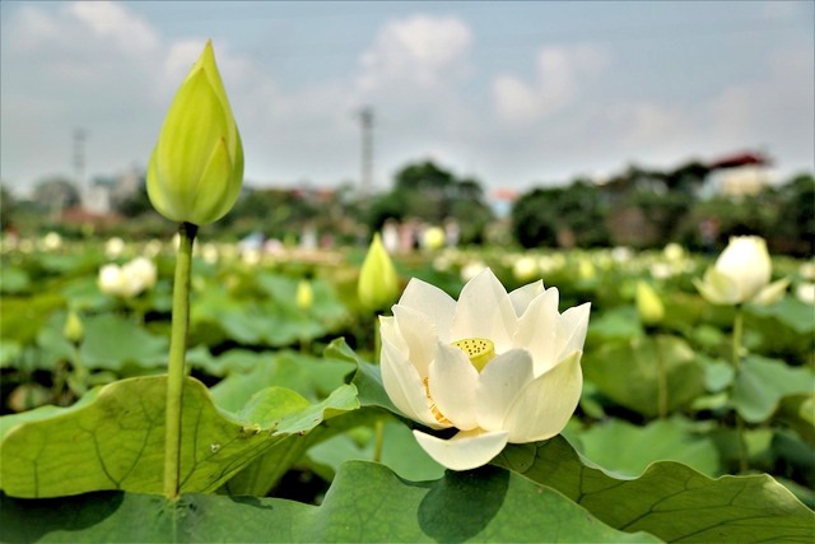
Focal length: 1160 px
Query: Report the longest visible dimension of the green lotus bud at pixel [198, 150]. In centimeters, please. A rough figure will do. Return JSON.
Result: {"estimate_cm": 13}
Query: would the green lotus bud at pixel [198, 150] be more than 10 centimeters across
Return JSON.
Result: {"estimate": false}
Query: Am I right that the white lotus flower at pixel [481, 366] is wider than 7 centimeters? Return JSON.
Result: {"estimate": true}
